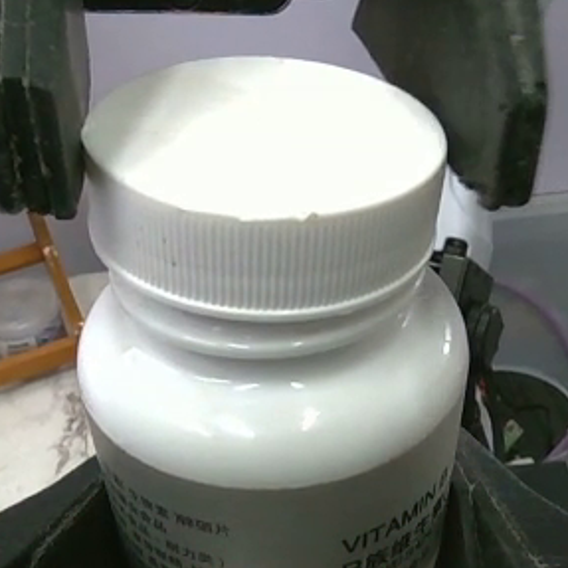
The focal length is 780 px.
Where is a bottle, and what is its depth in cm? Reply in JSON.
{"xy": [272, 363], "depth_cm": 8.2}
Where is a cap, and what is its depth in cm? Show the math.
Position in the image: (268, 189)
Edges: (90, 188), (440, 188)
Span in pixels = 440 - 90 = 350 px
Actual span ≈ 3.5 cm
Distance = focal length · actual span / span in pixels = 780 · 3.5 / 350 = 7.8 cm
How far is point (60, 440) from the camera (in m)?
0.56
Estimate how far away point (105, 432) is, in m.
0.09
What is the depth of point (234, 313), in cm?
7.5
